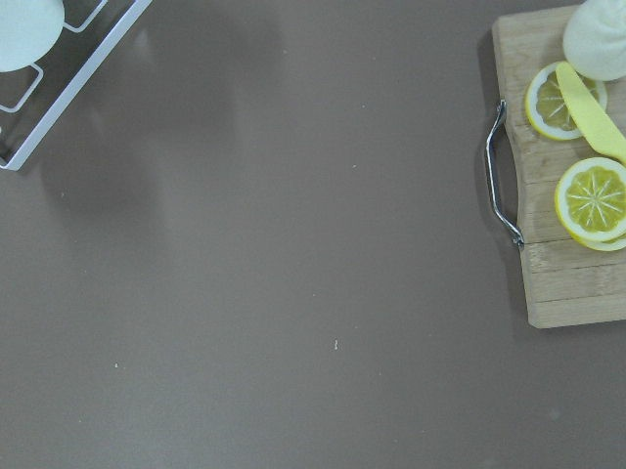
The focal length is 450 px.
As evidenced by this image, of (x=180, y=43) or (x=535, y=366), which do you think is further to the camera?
(x=180, y=43)

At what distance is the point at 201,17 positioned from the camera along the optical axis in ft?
1.288

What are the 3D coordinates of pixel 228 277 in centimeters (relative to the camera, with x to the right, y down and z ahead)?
(-7.0, 3.4, 37.4)

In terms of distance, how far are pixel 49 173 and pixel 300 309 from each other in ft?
0.812

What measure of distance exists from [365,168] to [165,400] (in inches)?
9.82

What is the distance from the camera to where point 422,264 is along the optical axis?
36.8 centimetres

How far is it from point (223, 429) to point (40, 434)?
15.3 centimetres

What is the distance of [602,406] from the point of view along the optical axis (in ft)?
1.159

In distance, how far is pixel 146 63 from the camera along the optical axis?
0.395 metres

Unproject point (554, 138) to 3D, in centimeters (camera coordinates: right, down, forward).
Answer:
(18.7, -7.7, 35.3)

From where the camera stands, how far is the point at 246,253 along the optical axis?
374 millimetres

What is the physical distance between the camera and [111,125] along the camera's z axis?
39.3cm

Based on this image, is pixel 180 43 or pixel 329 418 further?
pixel 180 43

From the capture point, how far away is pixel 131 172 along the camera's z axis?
0.387 m

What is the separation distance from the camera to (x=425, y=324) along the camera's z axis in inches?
14.36

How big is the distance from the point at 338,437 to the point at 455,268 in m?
0.164

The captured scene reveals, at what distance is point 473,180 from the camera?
1.224ft

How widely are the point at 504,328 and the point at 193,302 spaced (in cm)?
25.2

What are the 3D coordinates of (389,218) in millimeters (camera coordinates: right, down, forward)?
(62, -15, 371)

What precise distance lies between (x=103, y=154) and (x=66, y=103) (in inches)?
2.07
